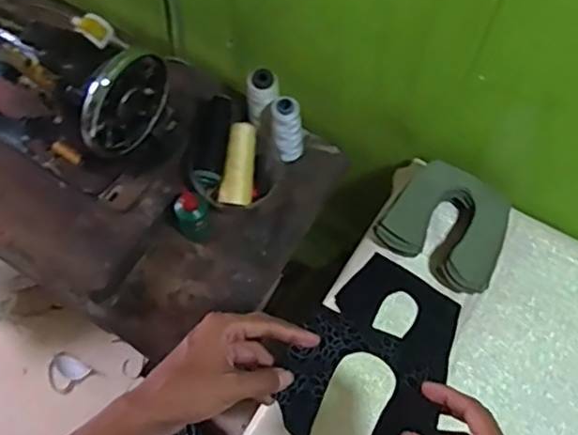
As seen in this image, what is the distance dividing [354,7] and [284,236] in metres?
0.32

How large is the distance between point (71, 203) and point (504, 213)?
1.910 ft

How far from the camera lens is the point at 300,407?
0.52 m

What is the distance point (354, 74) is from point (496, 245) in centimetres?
29.2

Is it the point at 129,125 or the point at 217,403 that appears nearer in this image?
the point at 217,403

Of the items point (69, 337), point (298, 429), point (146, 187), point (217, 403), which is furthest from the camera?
point (69, 337)

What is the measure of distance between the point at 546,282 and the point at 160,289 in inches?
20.03

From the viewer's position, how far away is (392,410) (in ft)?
1.71

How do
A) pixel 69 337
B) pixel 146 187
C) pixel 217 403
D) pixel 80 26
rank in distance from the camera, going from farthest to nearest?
pixel 69 337 > pixel 146 187 > pixel 80 26 > pixel 217 403

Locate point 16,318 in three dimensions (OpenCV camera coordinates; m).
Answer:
(-0.687, 0.255, 1.562)

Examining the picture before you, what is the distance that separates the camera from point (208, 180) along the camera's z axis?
826 millimetres

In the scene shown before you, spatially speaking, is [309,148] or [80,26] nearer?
[80,26]

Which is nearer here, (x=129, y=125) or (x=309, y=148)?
(x=129, y=125)

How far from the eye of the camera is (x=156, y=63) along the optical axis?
73.7 cm

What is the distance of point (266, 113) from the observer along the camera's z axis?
2.785ft

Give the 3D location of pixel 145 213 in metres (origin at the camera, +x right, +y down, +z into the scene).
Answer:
(-0.195, -0.005, 0.843)

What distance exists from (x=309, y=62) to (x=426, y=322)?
0.39 meters

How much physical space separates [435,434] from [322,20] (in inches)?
20.31

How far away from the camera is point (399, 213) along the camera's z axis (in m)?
0.79

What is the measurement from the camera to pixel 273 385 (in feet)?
1.62

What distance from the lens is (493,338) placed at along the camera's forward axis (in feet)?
2.59

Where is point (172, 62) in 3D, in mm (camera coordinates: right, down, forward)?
(-173, -230, 915)

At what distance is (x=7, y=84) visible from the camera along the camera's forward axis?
928 mm
